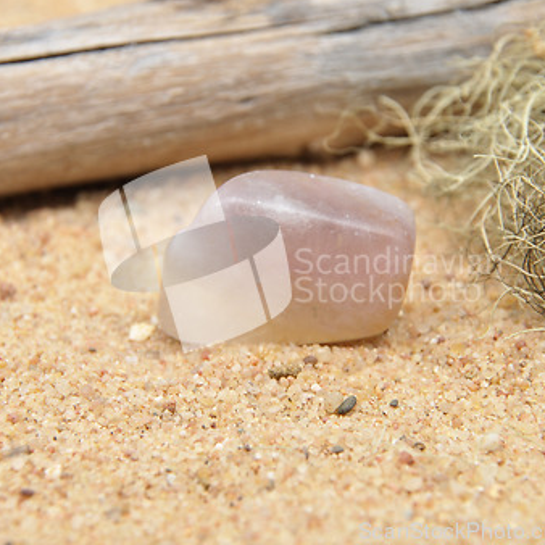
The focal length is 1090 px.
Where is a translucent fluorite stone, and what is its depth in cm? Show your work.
Location: (310, 249)
Edge pixels: (165, 258), (410, 255)
Size in pixels = √((410 − 165)² + (258 − 255)²) = 245 px
Physical size ≈ 2.3 cm
Depth = focal length × physical size / size in pixels = 1090 × 2.3 / 245 = 10.2 cm
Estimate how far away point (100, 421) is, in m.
0.094
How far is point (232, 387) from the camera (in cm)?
9.8
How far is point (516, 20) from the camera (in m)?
0.125
